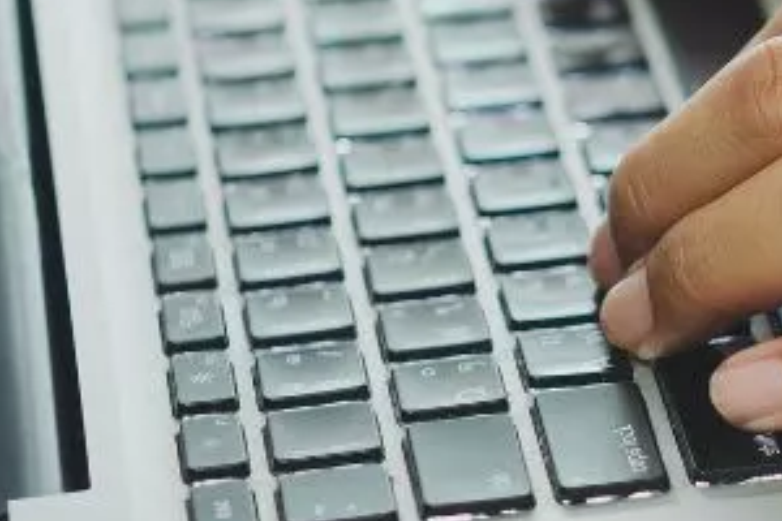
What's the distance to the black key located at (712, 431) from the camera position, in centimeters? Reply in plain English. I'd say 62.4 cm.
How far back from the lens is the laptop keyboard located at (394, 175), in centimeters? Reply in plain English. It's about 69.2 cm away.
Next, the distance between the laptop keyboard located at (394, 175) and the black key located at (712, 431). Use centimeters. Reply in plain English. approx 9.6 cm
